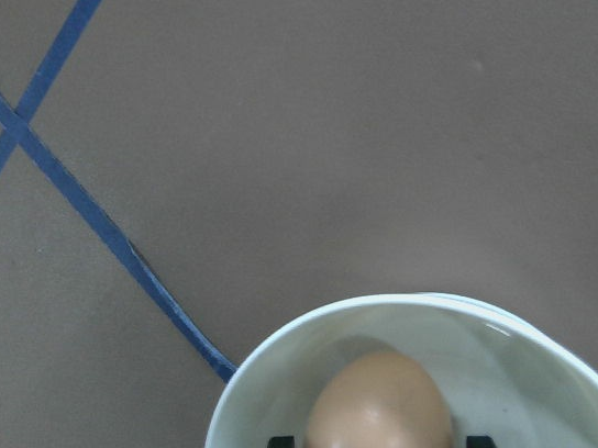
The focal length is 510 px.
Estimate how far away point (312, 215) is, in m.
0.18
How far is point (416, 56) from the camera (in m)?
0.17
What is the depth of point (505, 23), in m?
0.16
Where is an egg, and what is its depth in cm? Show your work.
Pixel: (379, 404)
Opposite edges: (318, 397), (443, 397)
Apparent size = 443 - 318 = 125 px
Actual size ≈ 3.9 cm
Distance = focal length · actual size / apparent size = 510 · 3.9 / 125 = 15.9 cm
